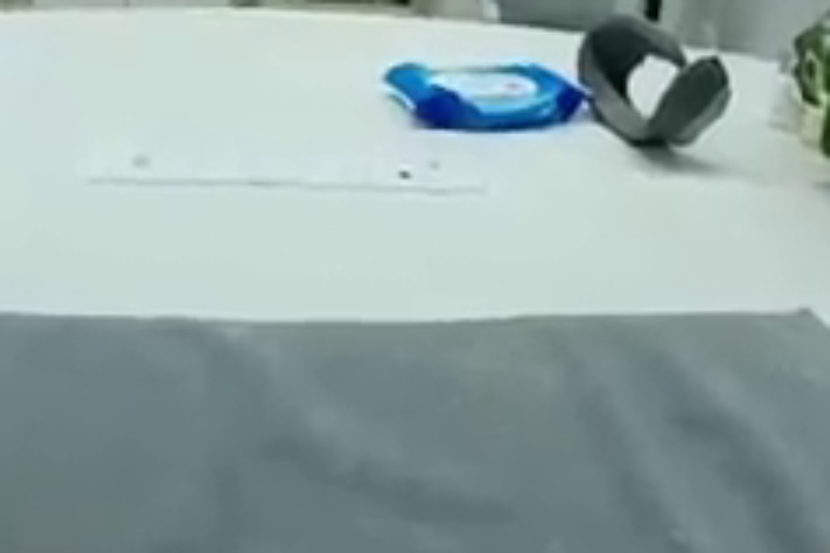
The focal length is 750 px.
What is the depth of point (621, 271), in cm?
47.5
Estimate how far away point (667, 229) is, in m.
0.545
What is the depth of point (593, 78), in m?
0.748
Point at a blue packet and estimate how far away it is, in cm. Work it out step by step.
Location: (516, 92)
Opposite edges: (400, 96), (583, 96)
Apparent span = 583 - 400 = 183 px
True span: about 18.3 cm
Depth = focal length * true span / apparent span = 750 * 18.3 / 183 = 75.0 cm
